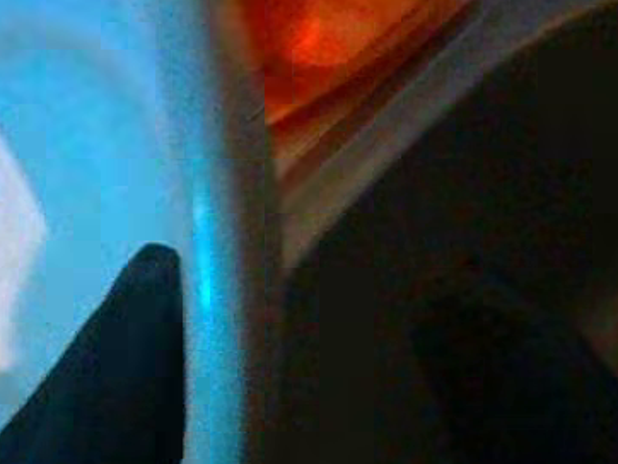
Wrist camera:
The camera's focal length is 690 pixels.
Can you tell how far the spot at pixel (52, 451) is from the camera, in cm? 6.1
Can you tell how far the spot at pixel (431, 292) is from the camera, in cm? 10.1
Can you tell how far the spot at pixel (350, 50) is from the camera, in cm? 32.0
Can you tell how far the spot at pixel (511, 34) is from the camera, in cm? 29.5
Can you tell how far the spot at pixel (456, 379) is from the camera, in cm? 8.7
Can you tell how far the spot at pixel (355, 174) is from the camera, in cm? 25.6
